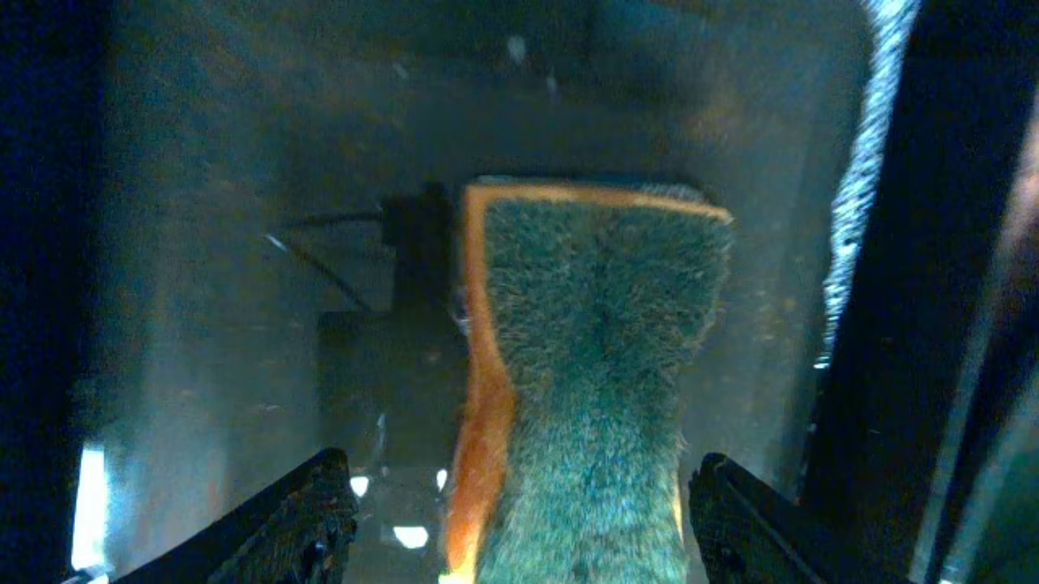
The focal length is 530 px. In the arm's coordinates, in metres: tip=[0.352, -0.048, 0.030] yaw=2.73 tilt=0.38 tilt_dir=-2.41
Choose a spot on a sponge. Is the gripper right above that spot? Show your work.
Sponge: pixel (593, 373)
Where the gripper would land: (509, 453)
Gap right in the image ~ 0.017 m
Gap up in the image ~ 0.016 m
Image right, in the arm's axes = (cos(yaw), sin(yaw)) = (cos(2.73), sin(2.73)) = (-0.916, 0.400)
Image up, in the arm's axes = (-sin(yaw), cos(yaw)) = (-0.400, -0.916)
Move = gap right * image right + gap up * image up = 0.017 * (-0.916, 0.400) + 0.016 * (-0.400, -0.916) = (-0.022, -0.008) m
Goal = tip + move = (0.352, -0.048) + (-0.022, -0.008) = (0.330, -0.056) m
Distance to move = sqrt((-0.022)**2 + (-0.008)**2) = 0.023 m
Lined up (within 0.02 m)? 0.023 >= 0.02, so no
